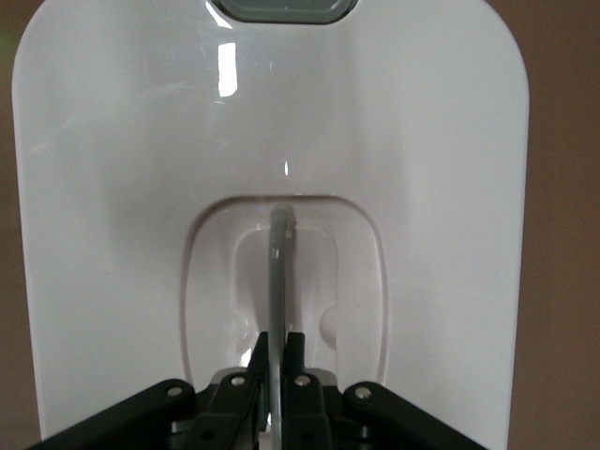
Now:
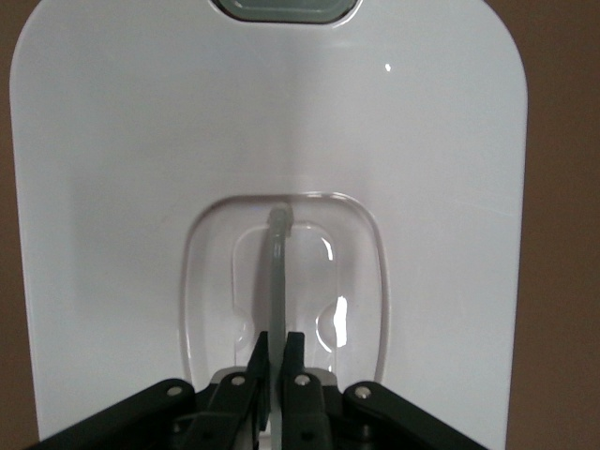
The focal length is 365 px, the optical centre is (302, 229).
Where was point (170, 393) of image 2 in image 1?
on the gripper
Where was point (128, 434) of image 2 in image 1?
on the gripper
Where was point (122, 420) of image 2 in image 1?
on the gripper
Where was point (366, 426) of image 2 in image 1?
on the gripper
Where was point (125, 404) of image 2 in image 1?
on the gripper
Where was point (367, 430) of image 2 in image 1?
on the gripper
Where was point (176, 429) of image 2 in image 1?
on the gripper
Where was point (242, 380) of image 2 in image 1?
on the gripper
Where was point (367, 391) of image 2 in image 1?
on the gripper
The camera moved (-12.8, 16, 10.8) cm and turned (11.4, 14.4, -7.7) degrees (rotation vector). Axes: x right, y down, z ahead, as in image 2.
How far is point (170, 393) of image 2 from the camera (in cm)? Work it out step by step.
Same point in image 1: it moves with the camera, so can't triangulate
Depth ≈ 10.9 cm
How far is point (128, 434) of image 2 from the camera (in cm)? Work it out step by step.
Same point in image 1: it moves with the camera, so can't triangulate
Depth ≈ 9.4 cm
